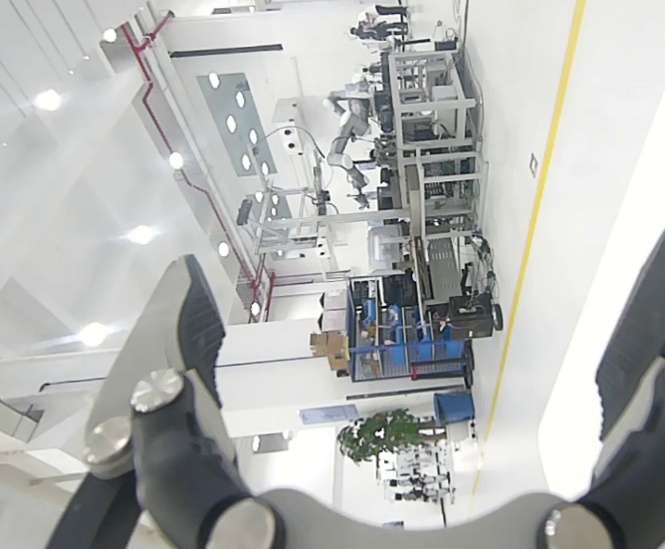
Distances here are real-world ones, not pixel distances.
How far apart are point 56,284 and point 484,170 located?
4.576 metres

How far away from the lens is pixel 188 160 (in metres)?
6.784

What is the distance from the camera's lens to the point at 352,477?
702.8 centimetres

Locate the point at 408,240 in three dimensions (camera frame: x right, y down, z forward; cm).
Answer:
(85.2, -38.2, 465.4)

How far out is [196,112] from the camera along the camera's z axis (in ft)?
21.599

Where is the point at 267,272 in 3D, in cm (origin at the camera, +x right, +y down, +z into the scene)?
(-90.3, -8.5, 716.1)

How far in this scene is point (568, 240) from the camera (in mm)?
2179

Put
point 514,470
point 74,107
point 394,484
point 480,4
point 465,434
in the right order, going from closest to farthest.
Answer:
point 480,4, point 514,470, point 74,107, point 465,434, point 394,484

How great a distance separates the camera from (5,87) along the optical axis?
392.6 centimetres

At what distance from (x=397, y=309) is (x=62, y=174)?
11.925 ft

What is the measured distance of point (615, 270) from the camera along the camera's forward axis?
44.1 cm

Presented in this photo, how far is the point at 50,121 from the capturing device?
4800mm

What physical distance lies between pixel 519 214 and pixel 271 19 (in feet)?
14.628

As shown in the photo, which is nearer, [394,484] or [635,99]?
[635,99]

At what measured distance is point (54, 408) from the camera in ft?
18.830

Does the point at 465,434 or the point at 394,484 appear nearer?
the point at 465,434

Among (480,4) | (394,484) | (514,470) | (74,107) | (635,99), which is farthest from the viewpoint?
(394,484)

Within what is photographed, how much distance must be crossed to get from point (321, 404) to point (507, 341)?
2.780m

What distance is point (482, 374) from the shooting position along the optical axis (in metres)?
4.912

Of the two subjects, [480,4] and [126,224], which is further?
[126,224]

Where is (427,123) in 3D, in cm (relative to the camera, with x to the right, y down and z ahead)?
(93.5, -146.5, 403.7)

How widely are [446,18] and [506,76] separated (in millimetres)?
2014

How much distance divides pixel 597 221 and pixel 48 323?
17.927 ft
